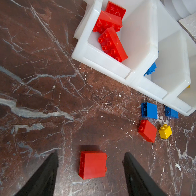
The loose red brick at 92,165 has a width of four centimetres.
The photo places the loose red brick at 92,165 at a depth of seventeen centimetres.
